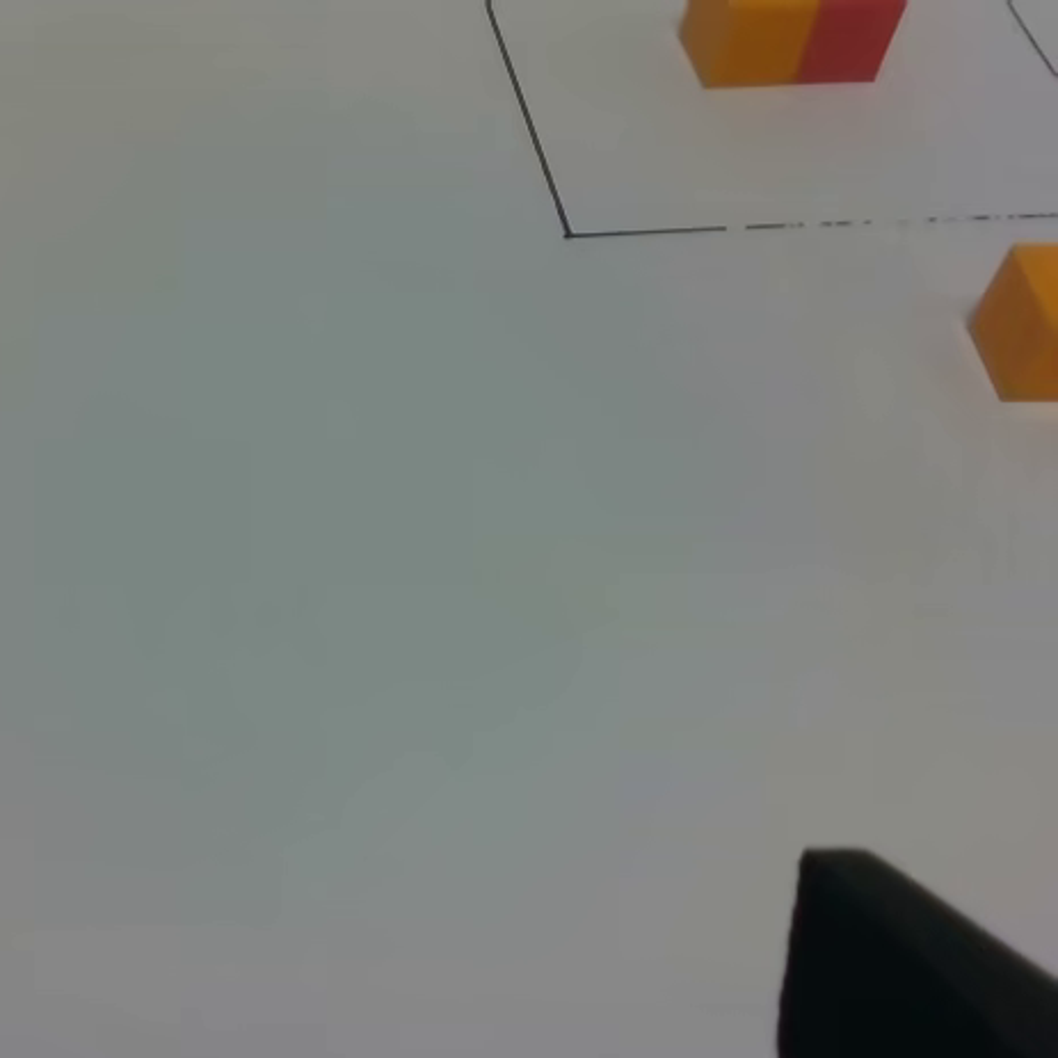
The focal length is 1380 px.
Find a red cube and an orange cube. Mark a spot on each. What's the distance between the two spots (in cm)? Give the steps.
Red cube: pixel (832, 55), depth ≈ 57.7 cm
Orange cube: pixel (1015, 321), depth ≈ 48.1 cm
Gap in the image plane ≈ 12.9 cm
Depth gap = 57.7 - 48.1 = 9.6 cm
Total distance = √(gap in the image plane² + depth gap²) = √(12.9² + 9.6²) = 16.1 cm
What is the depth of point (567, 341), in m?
0.48
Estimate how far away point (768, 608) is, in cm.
41.9
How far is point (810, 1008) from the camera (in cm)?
11.4
